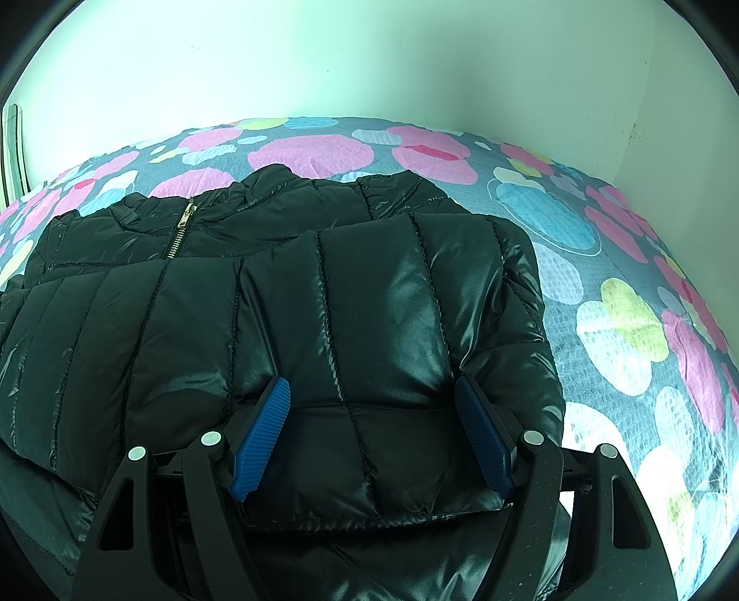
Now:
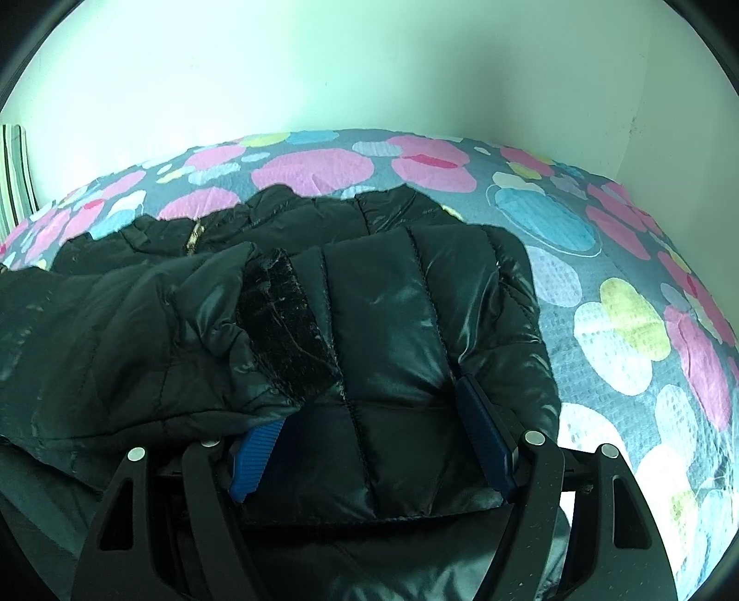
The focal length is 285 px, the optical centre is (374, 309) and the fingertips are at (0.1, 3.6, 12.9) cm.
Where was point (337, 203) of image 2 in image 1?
[338, 186]
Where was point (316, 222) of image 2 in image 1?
[316, 205]
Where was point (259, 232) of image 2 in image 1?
[256, 213]
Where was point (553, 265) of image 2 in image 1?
[554, 261]
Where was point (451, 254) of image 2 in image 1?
[457, 248]
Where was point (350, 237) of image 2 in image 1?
[352, 222]
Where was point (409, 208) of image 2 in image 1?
[413, 194]
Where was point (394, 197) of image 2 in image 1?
[398, 182]
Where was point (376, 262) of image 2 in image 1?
[379, 251]
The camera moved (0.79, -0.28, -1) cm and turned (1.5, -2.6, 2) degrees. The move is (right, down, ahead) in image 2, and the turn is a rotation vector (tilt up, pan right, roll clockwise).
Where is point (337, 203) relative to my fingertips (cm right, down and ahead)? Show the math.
In image 1: (338, 186)
Lens distortion: too large to triangulate
Estimated depth ≈ 20.6 cm
Right of the camera ≈ -2.8 cm
Down from the camera ≈ -8.1 cm
Offset = (right, down, depth) − fingertips = (-2.8, -8.1, 20.6) − (0.1, 3.6, 12.9) = (-2.9, -11.7, 7.7) cm
If I closed now, would that point be between the fingertips? no
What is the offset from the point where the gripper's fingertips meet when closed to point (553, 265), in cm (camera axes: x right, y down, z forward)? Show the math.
In image 1: (554, 261)
Lens distortion: too large to triangulate
Estimated depth ≈ 22.2 cm
Right of the camera ≈ 16.4 cm
Down from the camera ≈ -4.1 cm
Offset = (right, down, depth) − fingertips = (16.4, -4.1, 22.2) − (0.1, 3.6, 12.9) = (16.3, -7.7, 9.3) cm
If I closed now, would that point be between the fingertips? no
